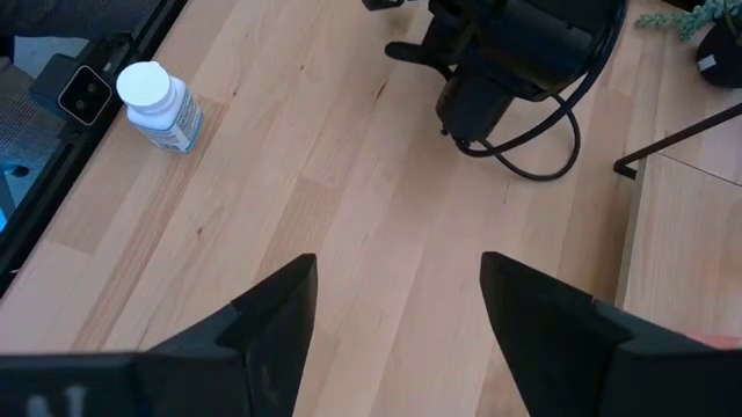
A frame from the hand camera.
To center the white melatonin bottle at (164, 110) on the tool axis, the gripper moves 0.179m left and 0.022m up.
Relative to where the jaws point in the wrist view, the white cap at (143, 82) is 0.043m up.
Seen from the wrist camera, the white cap at (143, 82) is offset from the fingertips by 0.190m left.
